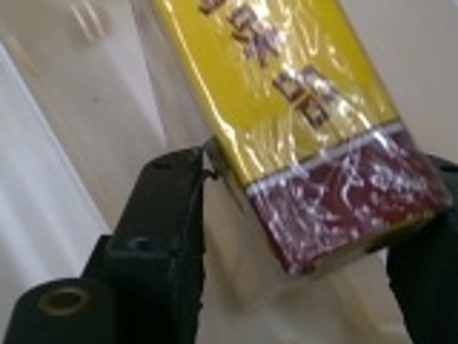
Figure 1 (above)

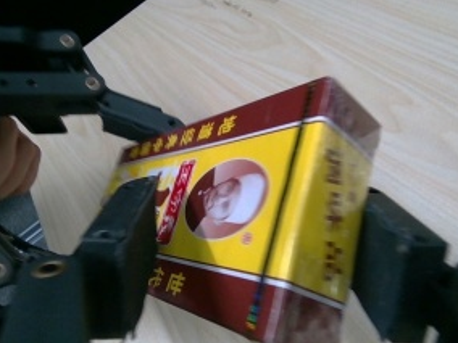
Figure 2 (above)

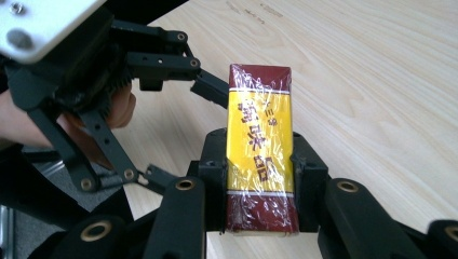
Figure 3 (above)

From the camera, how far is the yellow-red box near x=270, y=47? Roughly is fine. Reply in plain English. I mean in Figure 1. The depth of the yellow-red box near x=270, y=47 is 82 millimeters.
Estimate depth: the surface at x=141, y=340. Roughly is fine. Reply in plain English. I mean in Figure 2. Measured from the camera, the surface at x=141, y=340 is 201 millimeters away.
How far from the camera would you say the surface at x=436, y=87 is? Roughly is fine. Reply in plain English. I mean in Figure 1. From the lens, the surface at x=436, y=87 is about 211 millimeters away.
